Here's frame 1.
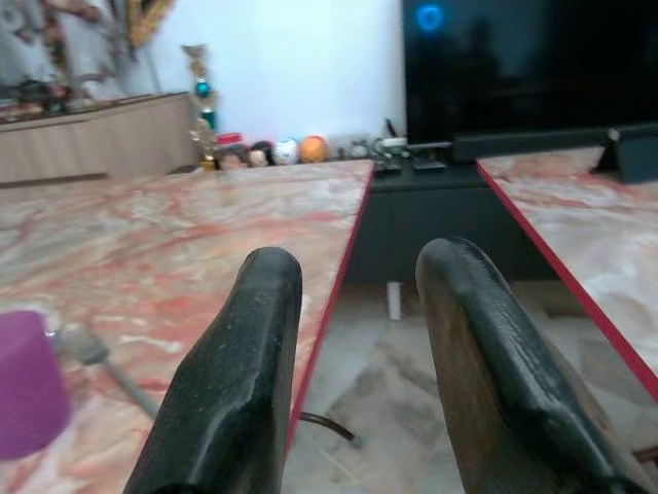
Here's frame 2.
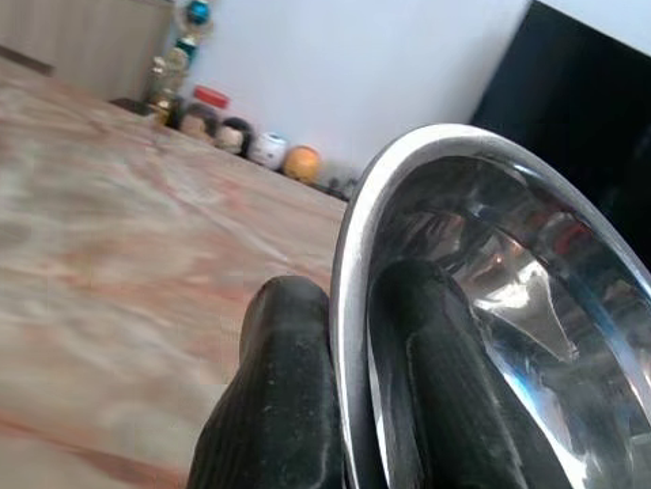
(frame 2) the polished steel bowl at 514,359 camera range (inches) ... 6.5
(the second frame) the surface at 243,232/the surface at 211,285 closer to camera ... surface at 211,285
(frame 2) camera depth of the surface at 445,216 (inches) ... 5.7
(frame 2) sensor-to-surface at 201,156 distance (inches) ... 32.9
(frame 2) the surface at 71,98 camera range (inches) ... 32.6
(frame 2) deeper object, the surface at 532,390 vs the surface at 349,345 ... surface at 532,390
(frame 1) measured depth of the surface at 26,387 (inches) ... 10.1
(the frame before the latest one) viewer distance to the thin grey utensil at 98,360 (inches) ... 14.0
